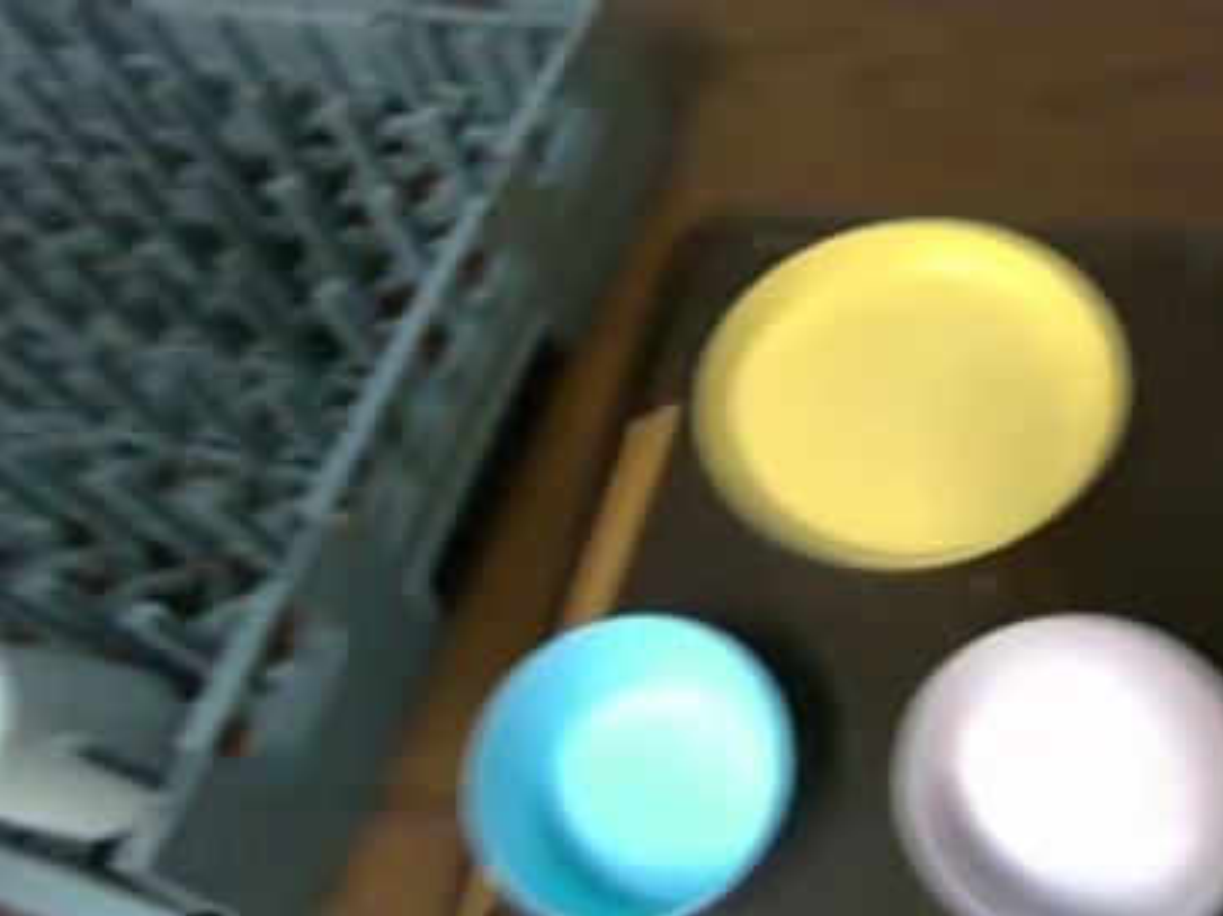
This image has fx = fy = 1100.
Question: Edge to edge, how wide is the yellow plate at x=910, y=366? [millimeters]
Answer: 191 mm.

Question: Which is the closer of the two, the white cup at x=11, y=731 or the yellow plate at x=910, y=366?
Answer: The white cup.

